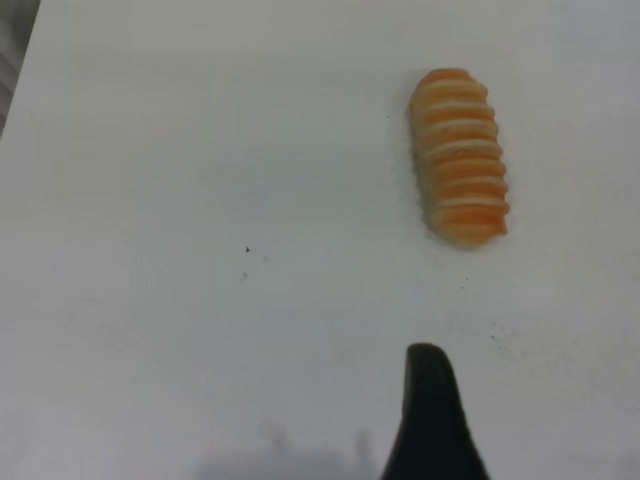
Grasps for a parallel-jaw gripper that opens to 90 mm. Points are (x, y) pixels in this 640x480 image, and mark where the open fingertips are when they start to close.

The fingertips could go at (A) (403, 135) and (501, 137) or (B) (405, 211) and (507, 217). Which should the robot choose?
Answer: A

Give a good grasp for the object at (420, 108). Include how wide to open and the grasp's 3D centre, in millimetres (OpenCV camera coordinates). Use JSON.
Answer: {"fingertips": [[405, 165], [509, 157]], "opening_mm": 82, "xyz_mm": [103, -68, 484]}

